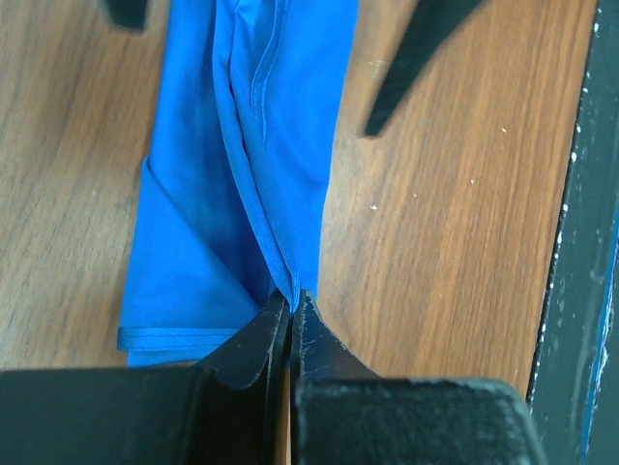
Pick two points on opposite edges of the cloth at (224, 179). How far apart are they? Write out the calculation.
Actual span ≈ 9.0 cm
Edges: (142, 168), (325, 194)
Span in pixels = √((325 - 142)² + (194 - 168)²) = 185 px
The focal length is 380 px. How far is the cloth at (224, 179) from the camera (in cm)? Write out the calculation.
Distance = focal length × actual span / span in pixels = 380 × 9.0 / 185 = 18.5 cm
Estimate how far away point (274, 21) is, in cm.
19.4
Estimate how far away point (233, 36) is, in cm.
18.3
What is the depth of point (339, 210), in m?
0.212
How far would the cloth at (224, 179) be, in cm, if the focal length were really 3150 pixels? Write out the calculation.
Distance = focal length × actual span / span in pixels = 3150 × 9.0 / 185 = 153.2 cm
